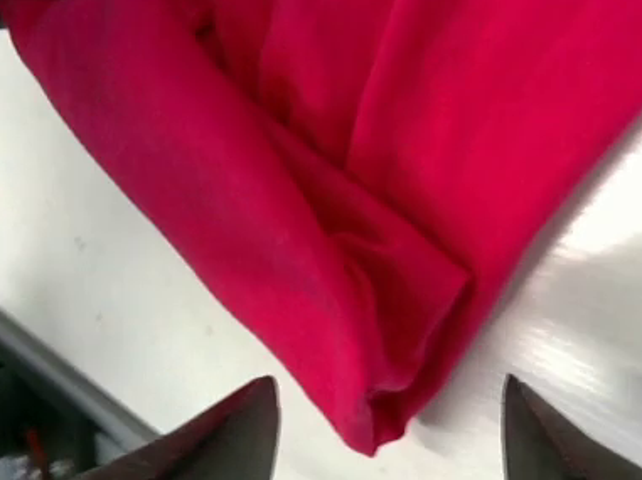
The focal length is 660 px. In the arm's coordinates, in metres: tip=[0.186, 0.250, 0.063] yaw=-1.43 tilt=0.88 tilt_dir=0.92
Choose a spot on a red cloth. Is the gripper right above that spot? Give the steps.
Red cloth: pixel (351, 106)
Where the gripper would land: (516, 338)
Offset right in the image ≈ -0.051 m
Offset up in the image ≈ 0.064 m
Image right, in the arm's axes = (cos(yaw), sin(yaw)) = (cos(-1.43), sin(-1.43)) = (0.140, -0.990)
Image up, in the arm's axes = (-sin(yaw), cos(yaw)) = (0.990, 0.140)
Move = offset right × image right + offset up × image up = -0.051 × (0.140, -0.990) + 0.064 × (0.990, 0.140) = (0.056, 0.059) m
Goal = tip + move = (0.186, 0.250) + (0.056, 0.059) = (0.242, 0.309) m
Length of the move = √(0.056² + 0.059²) = 0.081 m
Lined up (within 0.02 m)? 0.081 ≥ 0.02, so no
